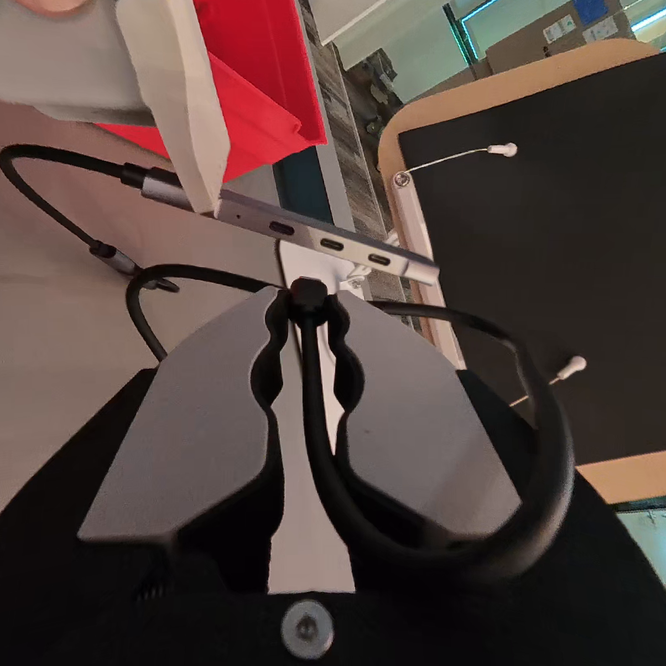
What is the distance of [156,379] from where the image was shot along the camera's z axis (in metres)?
0.092

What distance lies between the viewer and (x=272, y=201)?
44.9 cm

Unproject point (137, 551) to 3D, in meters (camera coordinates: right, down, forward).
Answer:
(-0.028, 0.030, 0.062)

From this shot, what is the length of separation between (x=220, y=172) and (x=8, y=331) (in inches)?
6.03

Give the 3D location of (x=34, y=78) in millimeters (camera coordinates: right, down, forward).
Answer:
(-74, -63, 105)

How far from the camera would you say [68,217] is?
251mm

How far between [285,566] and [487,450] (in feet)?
0.966

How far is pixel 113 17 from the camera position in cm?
10.2

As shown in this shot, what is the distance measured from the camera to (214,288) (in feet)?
1.119

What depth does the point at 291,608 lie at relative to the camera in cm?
5.3

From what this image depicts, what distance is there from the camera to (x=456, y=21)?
147.63 inches

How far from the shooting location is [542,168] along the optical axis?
355 millimetres

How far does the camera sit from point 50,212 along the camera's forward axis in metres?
0.220

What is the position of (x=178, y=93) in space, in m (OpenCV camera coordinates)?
(-0.039, -0.060, 0.108)

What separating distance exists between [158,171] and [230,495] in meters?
0.105
